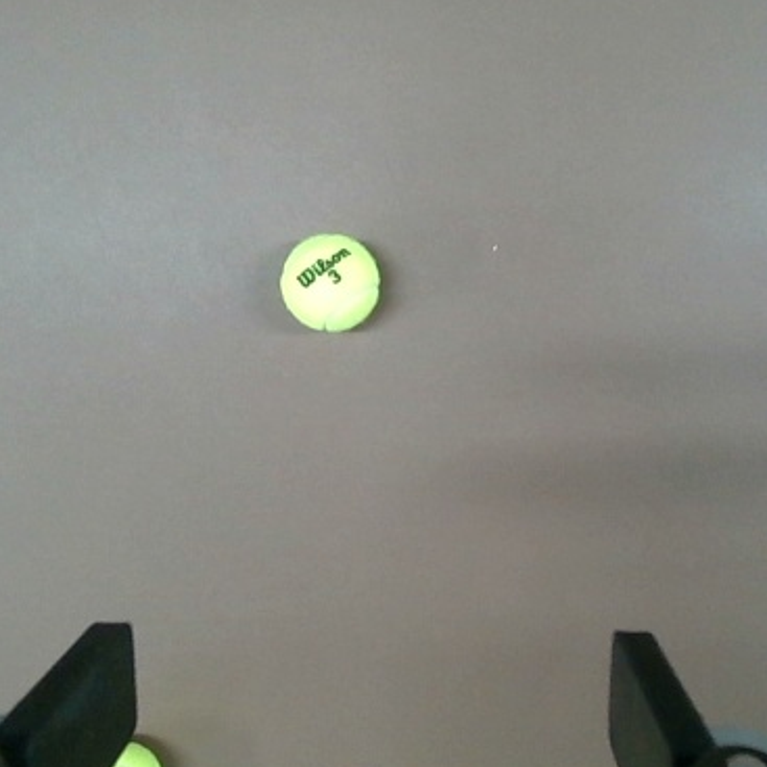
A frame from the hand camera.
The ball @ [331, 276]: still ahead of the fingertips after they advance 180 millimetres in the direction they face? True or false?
True.
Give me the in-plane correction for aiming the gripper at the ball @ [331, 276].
53 millimetres left and 91 millimetres up.
